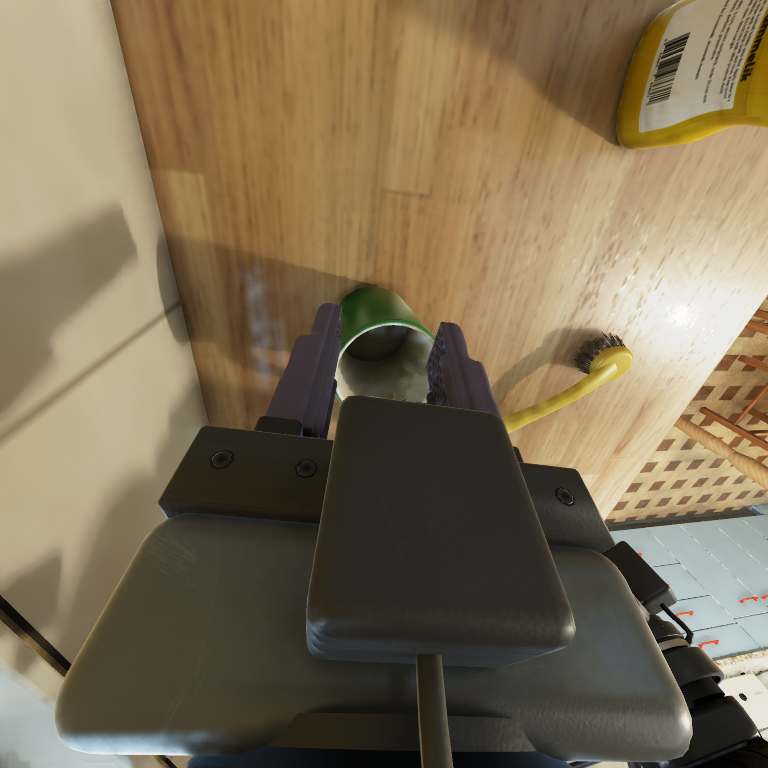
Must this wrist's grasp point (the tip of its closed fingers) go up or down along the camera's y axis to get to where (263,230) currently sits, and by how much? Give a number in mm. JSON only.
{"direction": "up", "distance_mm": 95}

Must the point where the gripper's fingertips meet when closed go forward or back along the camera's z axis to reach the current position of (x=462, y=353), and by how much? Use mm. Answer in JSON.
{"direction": "back", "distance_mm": 26}

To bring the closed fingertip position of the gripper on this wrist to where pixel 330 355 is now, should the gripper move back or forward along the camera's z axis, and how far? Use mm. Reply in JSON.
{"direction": "back", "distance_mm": 41}

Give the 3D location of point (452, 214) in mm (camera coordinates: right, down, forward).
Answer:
(57, -140, 257)

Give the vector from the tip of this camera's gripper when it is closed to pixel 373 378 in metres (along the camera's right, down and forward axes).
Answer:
(-0.011, 0.019, 0.123)

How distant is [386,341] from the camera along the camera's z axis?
299 millimetres

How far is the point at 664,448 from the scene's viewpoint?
2.031 metres

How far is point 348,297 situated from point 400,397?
0.096 metres

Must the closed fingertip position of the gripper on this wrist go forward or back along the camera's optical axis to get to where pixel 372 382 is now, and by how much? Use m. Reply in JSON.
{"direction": "forward", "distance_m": 0.117}

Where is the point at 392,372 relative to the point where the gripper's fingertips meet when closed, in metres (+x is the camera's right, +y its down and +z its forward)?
(0.006, 0.013, 0.126)

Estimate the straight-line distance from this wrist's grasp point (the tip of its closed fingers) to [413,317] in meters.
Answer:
0.065

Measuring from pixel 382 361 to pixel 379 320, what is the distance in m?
0.111

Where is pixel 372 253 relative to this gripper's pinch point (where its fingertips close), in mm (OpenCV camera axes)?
(-11, -87, 106)

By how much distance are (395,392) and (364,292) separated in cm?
8.7

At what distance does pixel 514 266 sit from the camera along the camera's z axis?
0.946ft

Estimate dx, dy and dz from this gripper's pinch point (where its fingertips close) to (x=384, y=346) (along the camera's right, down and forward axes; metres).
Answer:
(-0.001, -0.013, 0.145)

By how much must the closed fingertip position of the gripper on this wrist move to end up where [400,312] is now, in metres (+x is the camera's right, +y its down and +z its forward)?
(0.010, -0.025, 0.055)

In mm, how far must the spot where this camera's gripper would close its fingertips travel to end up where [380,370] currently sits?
135

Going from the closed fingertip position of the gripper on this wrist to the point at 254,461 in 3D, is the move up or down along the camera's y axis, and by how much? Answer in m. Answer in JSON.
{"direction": "down", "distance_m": 0.040}

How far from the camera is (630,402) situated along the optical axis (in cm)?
41.0
